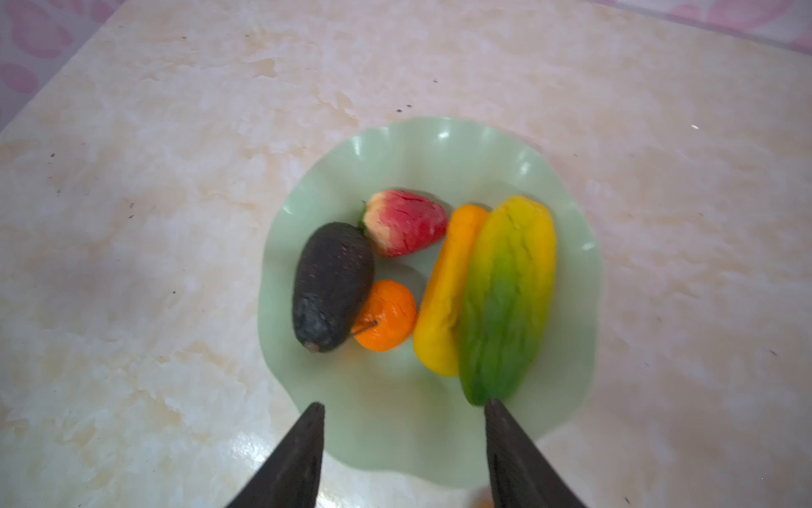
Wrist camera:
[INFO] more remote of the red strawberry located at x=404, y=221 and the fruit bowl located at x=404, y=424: red strawberry
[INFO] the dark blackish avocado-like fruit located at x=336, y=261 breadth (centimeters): 4
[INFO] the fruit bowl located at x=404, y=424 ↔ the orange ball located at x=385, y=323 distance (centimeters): 6
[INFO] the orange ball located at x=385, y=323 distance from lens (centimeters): 20
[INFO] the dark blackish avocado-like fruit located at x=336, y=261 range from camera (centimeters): 17
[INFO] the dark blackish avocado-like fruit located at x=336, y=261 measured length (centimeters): 8
